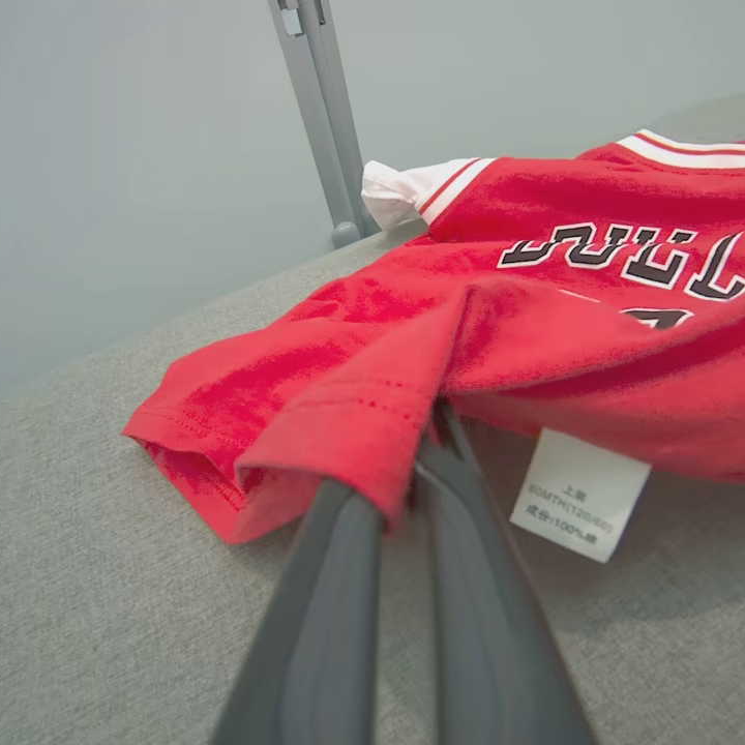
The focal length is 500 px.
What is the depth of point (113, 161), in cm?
51.5
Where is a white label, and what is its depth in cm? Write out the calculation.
Pixel: (578, 495)
Endpoints: (561, 546), (597, 447)
Span in the image = sqrt((597 - 561)^2 + (546 - 447)^2) = 105 px
Real span: about 2.6 cm
Distance from the camera = focal length * real span / span in the image = 500 * 2.6 / 105 = 12.4 cm
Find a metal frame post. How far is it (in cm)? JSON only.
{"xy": [321, 115], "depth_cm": 58.6}
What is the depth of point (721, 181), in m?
0.262
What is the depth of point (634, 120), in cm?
81.4
